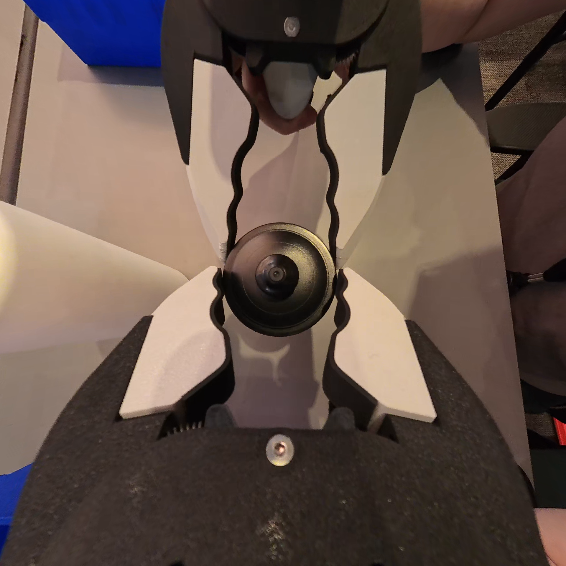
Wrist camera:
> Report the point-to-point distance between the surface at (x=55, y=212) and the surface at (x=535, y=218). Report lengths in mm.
541 mm
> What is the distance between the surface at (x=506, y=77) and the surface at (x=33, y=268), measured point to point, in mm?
1735 mm
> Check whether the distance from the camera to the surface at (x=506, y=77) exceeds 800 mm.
yes
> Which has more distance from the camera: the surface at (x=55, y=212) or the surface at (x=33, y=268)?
the surface at (x=55, y=212)
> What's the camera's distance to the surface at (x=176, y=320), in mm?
88 mm
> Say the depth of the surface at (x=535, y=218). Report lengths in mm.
248 mm
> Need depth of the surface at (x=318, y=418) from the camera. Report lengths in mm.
254 mm
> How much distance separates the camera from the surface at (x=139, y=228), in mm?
283 mm
